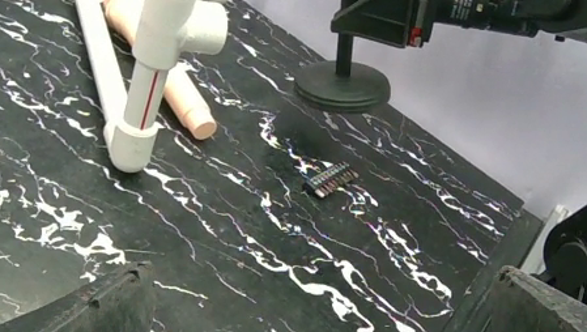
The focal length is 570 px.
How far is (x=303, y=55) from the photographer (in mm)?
820

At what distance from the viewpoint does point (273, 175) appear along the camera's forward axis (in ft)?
1.889

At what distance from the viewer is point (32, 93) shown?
538 mm

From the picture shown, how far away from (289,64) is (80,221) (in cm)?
41.4

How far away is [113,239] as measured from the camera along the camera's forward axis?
1.439 feet

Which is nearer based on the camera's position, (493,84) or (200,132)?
(200,132)

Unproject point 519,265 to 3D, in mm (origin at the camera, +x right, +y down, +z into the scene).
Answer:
(259, 114, 624)

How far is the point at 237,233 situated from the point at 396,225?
0.185 meters

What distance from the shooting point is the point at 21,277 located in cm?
38.5

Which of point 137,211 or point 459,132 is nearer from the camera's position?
point 137,211

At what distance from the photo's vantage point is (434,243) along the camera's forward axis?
23.23 inches

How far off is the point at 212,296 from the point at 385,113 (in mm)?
435

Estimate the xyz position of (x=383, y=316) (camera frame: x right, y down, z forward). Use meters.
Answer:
(0.079, 0.131, 0.479)

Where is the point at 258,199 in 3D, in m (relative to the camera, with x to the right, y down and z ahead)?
(-0.032, 0.032, 0.538)

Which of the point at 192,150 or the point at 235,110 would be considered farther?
the point at 235,110

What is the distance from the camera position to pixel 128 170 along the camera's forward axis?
48.9cm

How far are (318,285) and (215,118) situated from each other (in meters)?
0.229

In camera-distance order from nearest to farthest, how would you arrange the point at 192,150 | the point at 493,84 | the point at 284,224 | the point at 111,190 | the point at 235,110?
the point at 111,190
the point at 284,224
the point at 192,150
the point at 235,110
the point at 493,84

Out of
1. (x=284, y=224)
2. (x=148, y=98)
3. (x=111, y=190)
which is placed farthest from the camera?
(x=284, y=224)

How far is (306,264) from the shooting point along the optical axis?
1.622 ft

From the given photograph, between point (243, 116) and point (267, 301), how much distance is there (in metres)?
0.255

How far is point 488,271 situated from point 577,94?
0.267m

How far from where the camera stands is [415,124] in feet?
2.583
